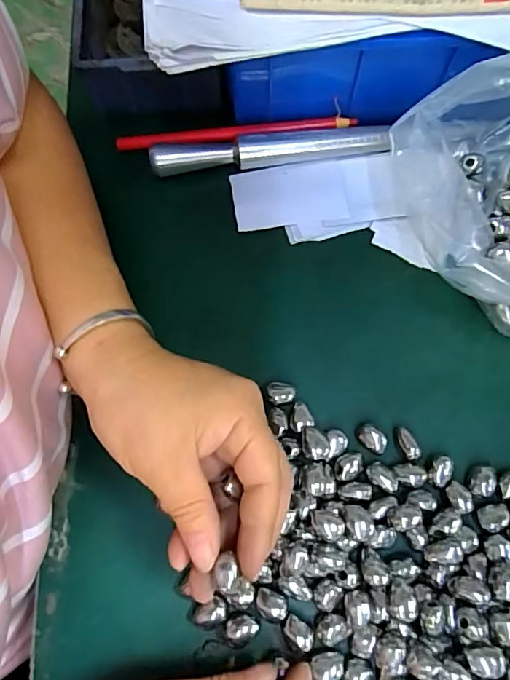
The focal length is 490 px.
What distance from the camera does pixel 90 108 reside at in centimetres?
35.9

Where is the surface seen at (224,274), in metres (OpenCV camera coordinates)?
(-0.021, -0.045, 0.336)

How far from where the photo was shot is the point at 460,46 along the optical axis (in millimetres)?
275

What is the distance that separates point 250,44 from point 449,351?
218mm

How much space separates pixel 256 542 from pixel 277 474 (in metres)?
0.030

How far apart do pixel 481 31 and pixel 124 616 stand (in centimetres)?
37.8

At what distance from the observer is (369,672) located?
25.9 centimetres

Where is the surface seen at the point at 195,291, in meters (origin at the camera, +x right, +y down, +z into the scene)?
(-0.041, -0.033, 0.336)

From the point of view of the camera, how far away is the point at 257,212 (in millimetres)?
334

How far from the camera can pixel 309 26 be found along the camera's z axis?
0.271m

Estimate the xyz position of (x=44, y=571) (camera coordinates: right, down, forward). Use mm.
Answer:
(-121, 133, 281)

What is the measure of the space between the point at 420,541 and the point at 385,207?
21.0 centimetres

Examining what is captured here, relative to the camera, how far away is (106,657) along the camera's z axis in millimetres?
271

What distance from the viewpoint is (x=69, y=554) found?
0.284 m

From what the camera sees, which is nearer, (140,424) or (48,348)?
(140,424)

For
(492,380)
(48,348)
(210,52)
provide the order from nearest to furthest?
(48,348) < (210,52) < (492,380)

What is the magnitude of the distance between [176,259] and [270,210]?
0.240 feet

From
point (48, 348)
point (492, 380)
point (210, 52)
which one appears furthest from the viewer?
point (492, 380)

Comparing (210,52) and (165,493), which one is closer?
(165,493)

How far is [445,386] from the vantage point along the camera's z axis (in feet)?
1.009

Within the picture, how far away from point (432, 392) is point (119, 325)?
194mm

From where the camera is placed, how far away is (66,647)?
0.891ft

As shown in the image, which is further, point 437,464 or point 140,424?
point 437,464
